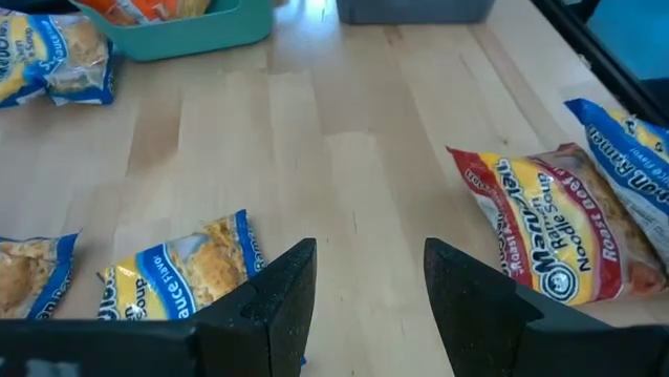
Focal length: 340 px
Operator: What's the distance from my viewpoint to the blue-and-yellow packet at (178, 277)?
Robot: Approximately 226 millimeters.
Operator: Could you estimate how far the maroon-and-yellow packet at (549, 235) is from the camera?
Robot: Approximately 209 millimeters.
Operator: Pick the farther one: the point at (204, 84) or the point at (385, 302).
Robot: The point at (204, 84).
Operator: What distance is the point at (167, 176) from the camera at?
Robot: Approximately 311 millimeters.
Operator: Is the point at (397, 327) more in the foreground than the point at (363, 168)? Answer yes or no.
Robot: Yes.
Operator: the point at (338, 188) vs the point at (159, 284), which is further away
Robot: The point at (338, 188).
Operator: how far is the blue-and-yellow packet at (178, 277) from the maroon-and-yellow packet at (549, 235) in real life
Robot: Approximately 241 millimeters.
